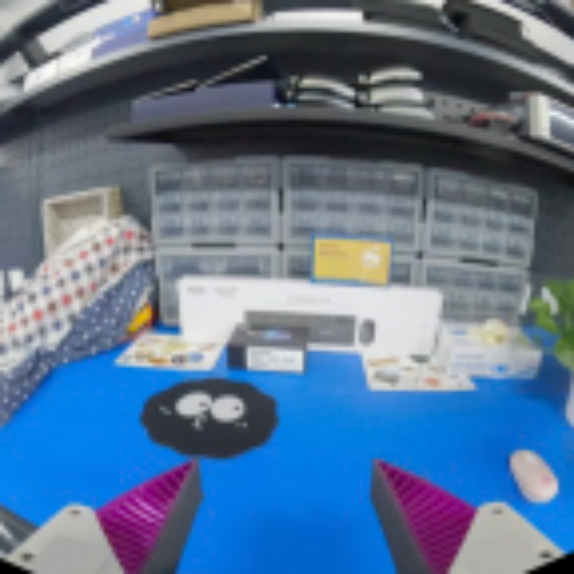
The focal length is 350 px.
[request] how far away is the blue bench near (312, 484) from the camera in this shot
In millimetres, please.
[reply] 368 mm or so.
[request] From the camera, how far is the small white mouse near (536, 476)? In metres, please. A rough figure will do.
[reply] I'd say 0.30 m.
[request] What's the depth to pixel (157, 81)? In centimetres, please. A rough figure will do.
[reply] About 79 cm from the camera.
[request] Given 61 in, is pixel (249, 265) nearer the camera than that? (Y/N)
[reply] Y
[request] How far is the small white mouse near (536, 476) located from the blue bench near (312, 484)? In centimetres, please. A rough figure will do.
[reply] Somewhere around 30 cm.
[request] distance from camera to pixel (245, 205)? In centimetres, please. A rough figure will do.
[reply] It's about 71 cm away.
